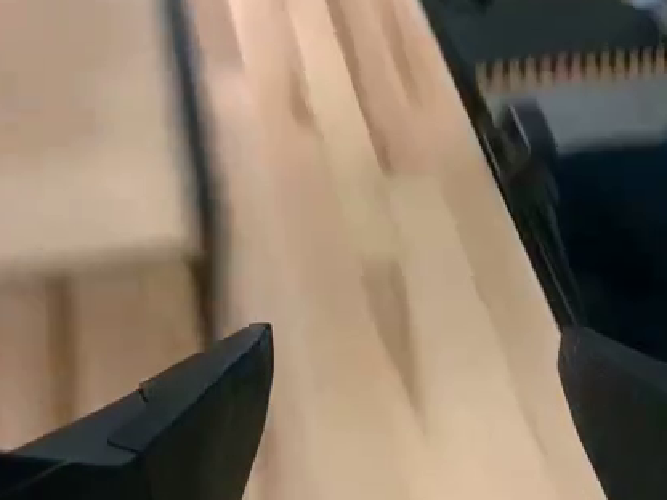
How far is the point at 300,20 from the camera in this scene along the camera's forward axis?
1.613 ft

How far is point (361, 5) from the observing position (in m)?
0.51

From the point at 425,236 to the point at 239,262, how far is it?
13.8cm

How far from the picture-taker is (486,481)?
0.31 metres

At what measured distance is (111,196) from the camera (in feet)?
0.72

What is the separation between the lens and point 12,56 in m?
0.25

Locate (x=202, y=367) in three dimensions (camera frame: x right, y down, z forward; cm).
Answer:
(-2.1, 1.9, 8.4)

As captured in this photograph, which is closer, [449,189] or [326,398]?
[326,398]

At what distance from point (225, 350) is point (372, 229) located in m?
0.30

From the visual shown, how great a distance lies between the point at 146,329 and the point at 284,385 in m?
0.09

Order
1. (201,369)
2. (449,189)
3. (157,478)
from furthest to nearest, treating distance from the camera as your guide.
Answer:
(449,189), (201,369), (157,478)

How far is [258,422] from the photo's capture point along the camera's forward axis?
9.6 centimetres

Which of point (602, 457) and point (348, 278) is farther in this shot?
point (348, 278)

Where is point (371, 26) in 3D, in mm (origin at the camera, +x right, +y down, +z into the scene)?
(37, -215, 500)

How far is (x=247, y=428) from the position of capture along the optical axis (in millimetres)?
90

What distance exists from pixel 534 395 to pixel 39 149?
31.5cm

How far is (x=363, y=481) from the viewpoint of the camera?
30.4 cm

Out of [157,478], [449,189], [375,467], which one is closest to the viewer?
[157,478]

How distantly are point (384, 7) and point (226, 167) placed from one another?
0.25m

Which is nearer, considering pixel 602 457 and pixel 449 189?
pixel 602 457

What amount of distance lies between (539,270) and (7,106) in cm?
35.1

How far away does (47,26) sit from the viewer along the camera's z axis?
0.26 metres

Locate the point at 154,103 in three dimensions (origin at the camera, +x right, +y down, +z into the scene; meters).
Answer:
(-0.080, -0.066, 0.244)
